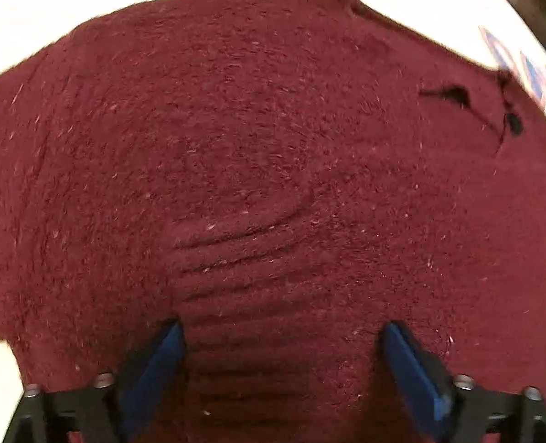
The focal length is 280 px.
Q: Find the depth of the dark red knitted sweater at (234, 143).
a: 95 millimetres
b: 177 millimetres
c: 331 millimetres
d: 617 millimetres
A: a
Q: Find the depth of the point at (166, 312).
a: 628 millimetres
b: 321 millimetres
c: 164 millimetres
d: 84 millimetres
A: d
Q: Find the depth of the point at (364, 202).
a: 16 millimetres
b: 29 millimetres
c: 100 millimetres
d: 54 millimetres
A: c
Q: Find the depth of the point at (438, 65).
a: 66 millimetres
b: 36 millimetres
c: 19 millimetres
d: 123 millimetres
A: d
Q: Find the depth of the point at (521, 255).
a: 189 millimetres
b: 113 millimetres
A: b
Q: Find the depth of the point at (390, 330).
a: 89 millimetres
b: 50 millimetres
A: a
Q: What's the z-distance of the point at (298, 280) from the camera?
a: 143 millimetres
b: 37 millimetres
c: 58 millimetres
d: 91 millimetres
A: d
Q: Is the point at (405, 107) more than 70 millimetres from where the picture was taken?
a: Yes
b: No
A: a
